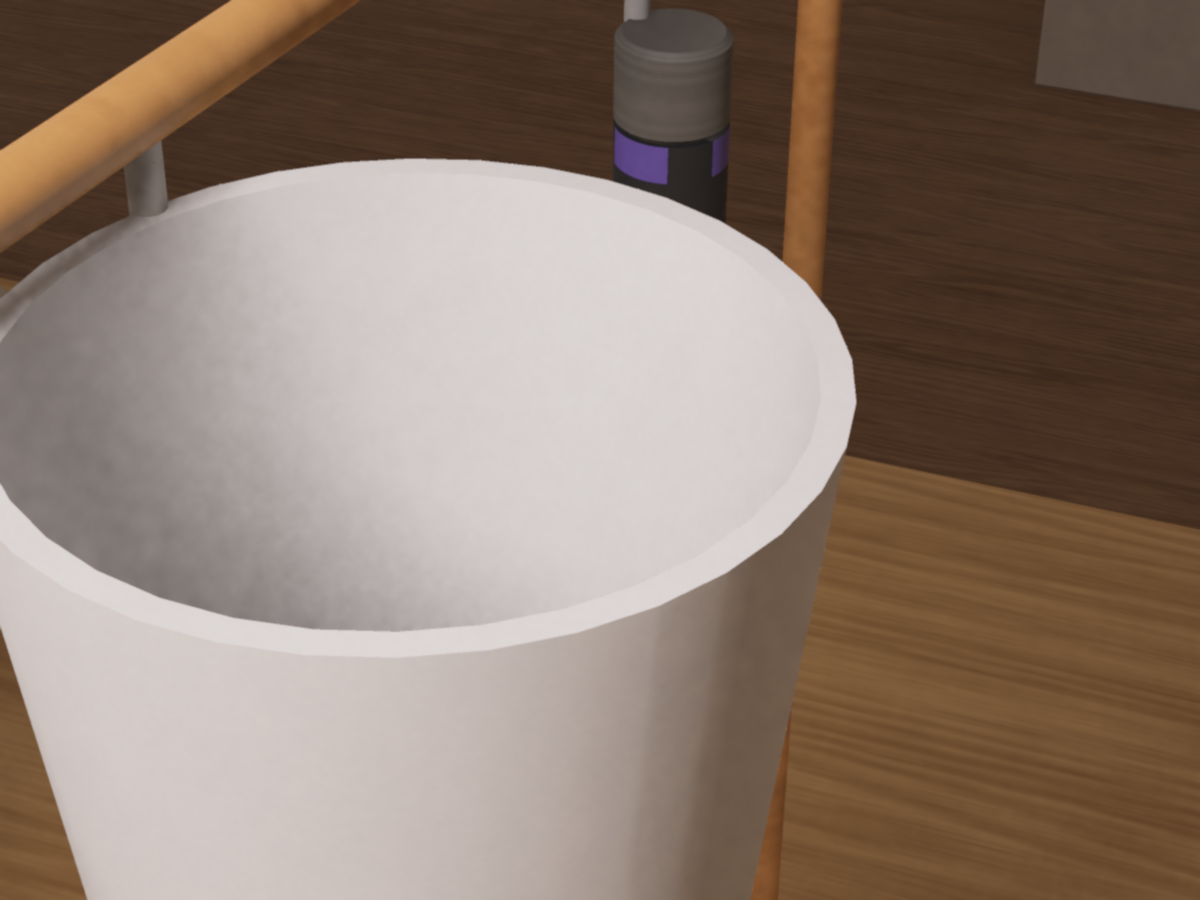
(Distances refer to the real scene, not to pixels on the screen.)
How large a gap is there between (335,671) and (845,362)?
0.058 metres

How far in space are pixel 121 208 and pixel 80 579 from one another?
8.245ft

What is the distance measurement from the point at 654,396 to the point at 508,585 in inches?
1.26

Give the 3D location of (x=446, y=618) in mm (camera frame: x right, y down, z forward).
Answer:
(-17, 19, 260)

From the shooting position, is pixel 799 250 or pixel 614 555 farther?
pixel 799 250

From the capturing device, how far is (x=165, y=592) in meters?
0.241

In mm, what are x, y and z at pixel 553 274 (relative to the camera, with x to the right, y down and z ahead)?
(-5, -18, 238)

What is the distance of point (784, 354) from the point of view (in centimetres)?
21.7

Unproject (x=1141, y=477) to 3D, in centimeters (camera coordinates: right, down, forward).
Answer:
(50.8, 2.6, 221.8)

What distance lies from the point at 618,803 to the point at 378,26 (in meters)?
2.909

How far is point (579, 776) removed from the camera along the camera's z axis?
18.7cm

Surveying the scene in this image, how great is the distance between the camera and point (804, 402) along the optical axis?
212 mm

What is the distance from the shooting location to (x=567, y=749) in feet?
0.604

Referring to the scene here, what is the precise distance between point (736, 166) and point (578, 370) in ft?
8.225

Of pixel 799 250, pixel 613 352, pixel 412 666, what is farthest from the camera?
pixel 799 250

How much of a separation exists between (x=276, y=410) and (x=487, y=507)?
0.026 meters

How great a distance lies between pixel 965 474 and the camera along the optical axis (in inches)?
87.40

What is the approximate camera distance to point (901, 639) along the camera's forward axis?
2.955 feet

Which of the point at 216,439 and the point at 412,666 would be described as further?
the point at 216,439

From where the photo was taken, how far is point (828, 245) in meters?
2.574

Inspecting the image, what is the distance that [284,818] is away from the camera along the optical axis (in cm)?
18.7

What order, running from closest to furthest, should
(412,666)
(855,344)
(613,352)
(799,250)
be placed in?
(412,666) → (613,352) → (799,250) → (855,344)
